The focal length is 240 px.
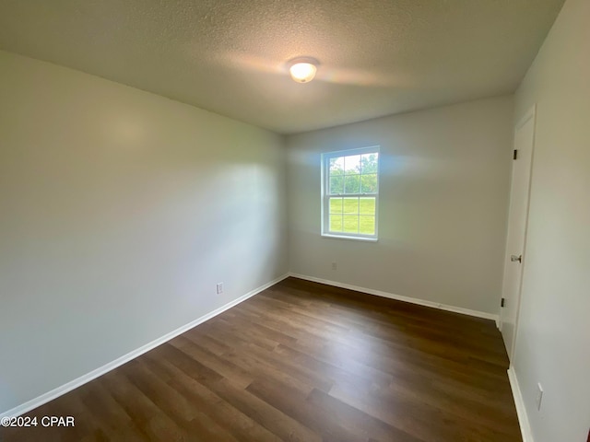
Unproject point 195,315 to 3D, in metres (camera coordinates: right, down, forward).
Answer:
(-1.13, 1.07, 2.74)

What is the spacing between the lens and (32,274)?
5.49 ft

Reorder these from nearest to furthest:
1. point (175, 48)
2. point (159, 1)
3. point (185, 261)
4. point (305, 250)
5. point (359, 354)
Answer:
point (159, 1)
point (175, 48)
point (359, 354)
point (185, 261)
point (305, 250)

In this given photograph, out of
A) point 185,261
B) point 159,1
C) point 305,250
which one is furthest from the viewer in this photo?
point 305,250

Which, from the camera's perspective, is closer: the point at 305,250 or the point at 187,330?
the point at 187,330

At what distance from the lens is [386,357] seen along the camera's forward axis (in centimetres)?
212

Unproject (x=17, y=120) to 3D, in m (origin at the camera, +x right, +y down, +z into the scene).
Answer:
(-1.82, -0.66, 1.58)

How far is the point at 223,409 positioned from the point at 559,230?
7.34 ft

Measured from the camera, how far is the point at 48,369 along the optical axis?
1763 millimetres

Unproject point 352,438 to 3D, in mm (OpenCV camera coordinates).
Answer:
(340, 1287, 1421)

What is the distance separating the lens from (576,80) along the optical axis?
1095mm

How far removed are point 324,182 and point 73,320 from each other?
3.19 metres

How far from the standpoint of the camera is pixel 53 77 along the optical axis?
171cm

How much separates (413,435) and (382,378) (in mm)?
454

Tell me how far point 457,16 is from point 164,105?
2393 mm

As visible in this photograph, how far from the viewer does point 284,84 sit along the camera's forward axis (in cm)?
209

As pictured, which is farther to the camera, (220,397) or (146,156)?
(146,156)

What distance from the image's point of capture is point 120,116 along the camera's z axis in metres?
2.05

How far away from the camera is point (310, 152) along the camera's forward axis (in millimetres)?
3758

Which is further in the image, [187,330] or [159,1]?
[187,330]

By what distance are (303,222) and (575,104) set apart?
314 cm

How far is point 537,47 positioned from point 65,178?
3.41 metres

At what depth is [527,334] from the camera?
5.19 feet
